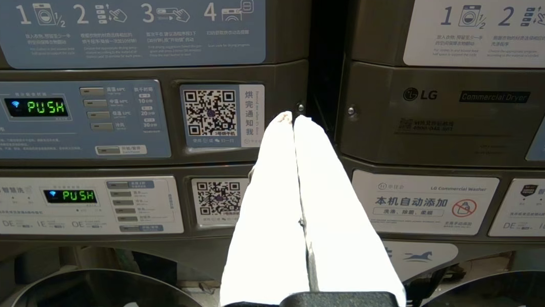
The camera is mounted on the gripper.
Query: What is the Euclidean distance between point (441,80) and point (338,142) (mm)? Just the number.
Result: 149
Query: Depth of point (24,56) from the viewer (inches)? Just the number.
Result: 14.0
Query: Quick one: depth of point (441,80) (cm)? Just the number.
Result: 38.5
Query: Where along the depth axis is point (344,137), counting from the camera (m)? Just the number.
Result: 0.455
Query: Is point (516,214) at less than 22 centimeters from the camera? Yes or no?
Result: No
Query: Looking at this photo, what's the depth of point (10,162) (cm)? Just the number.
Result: 43.1
